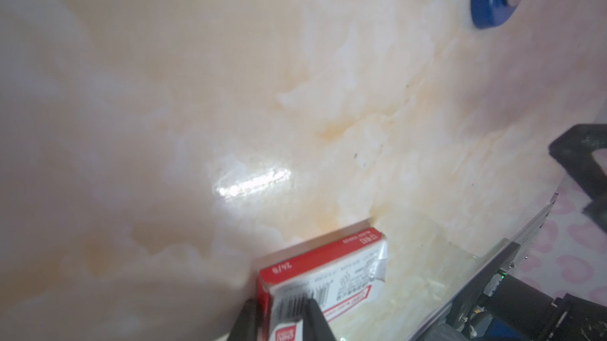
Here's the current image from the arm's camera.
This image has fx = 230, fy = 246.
Prompt: Which way should the end effector shift to line up with the box at (x=337, y=274), left or right?
Response: Right

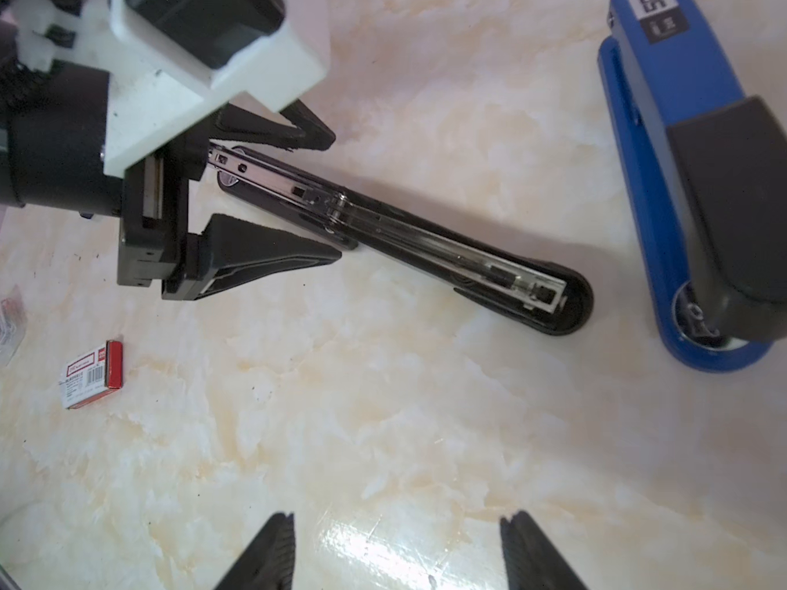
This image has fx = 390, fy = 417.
Prompt: Which way should the end effector shift to line up with the blue stapler at (x=737, y=236), left or right?
Response: Right

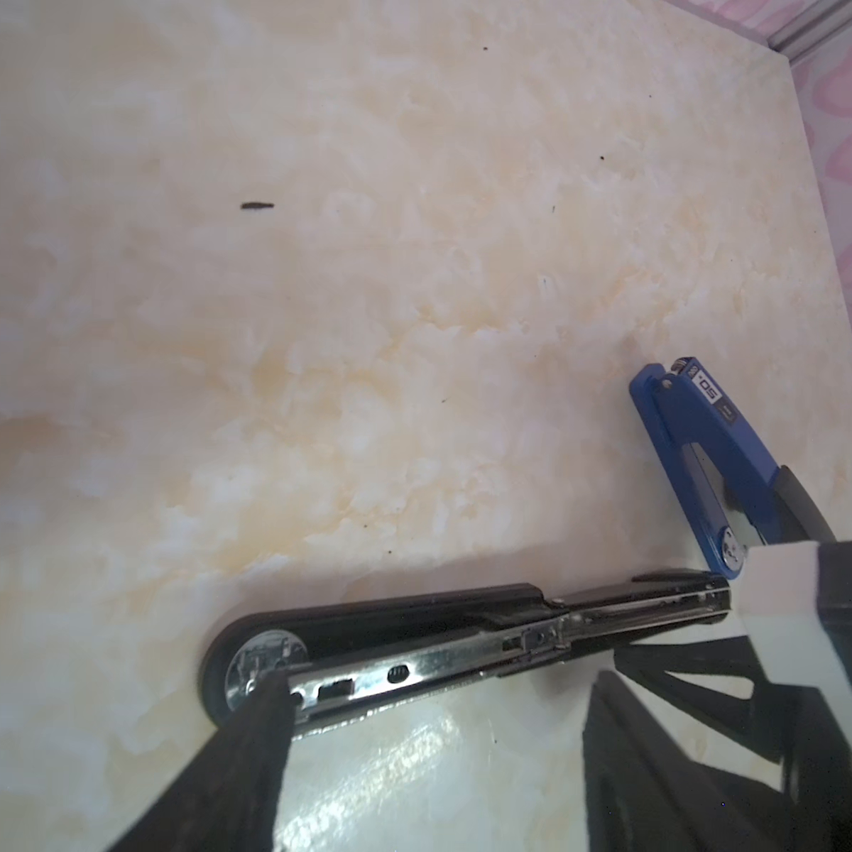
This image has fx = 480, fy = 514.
Prompt: Which way should the end effector shift to line up with the blue stapler at (x=694, y=421), left or right?
Response: Right

